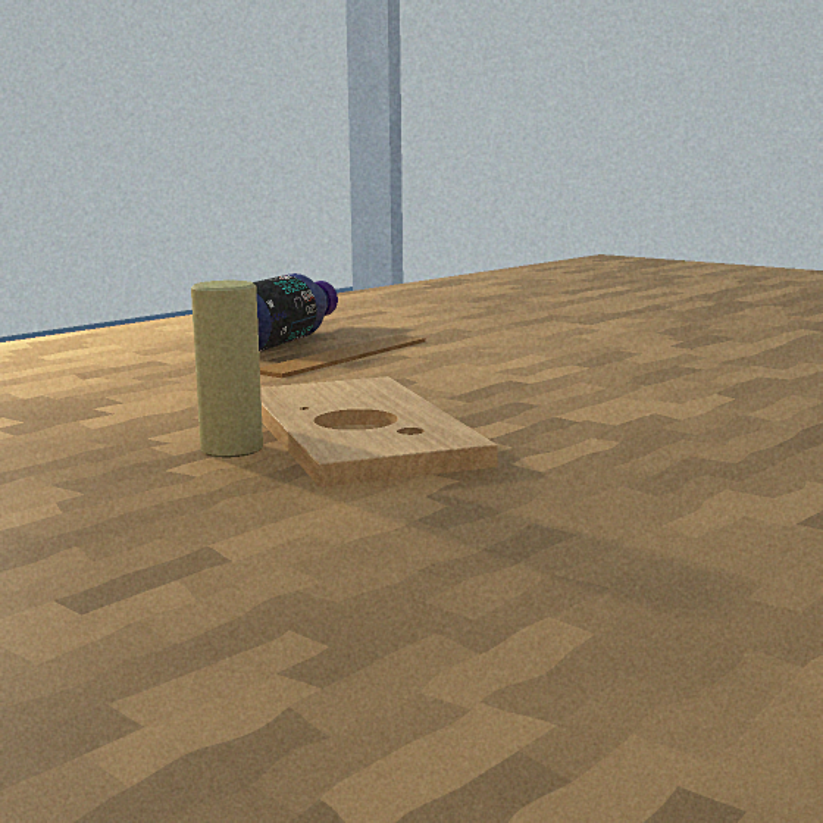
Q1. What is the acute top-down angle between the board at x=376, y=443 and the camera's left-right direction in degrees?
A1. 71 degrees.

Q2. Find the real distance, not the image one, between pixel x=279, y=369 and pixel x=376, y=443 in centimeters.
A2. 23.2 centimeters.

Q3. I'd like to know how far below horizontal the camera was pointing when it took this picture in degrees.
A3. 14 degrees.

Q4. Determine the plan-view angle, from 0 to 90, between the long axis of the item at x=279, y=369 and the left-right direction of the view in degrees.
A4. 53 degrees.

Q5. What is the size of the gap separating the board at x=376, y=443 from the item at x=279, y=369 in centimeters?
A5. 7.2 centimeters.

